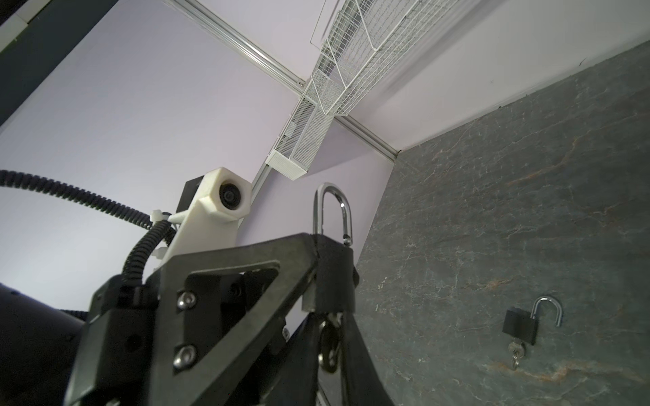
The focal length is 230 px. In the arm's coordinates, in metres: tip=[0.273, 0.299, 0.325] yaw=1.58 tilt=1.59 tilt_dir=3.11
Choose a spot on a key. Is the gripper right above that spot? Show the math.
Key: at (331, 320)
Where the gripper would land: (326, 325)
Error right in the image ≈ 0.005 m
Error up in the image ≈ -0.002 m
Image right, in the arm's axes = (cos(yaw), sin(yaw)) = (cos(1.58), sin(1.58)) = (-0.009, 1.000)
Image up, in the arm's axes = (-sin(yaw), cos(yaw)) = (-1.000, -0.009)
Move = error right · image right + error up · image up = 0.005 · (-0.009, 1.000) + (-0.002) · (-1.000, -0.009) = (0.002, 0.005) m
New position = tip + move = (0.273, 0.299) + (0.002, 0.005) = (0.275, 0.304) m
Length of the move = √(0.002² + 0.005²) = 0.005 m
Lined up (within 0.02 m)? 0.005 < 0.02, so yes
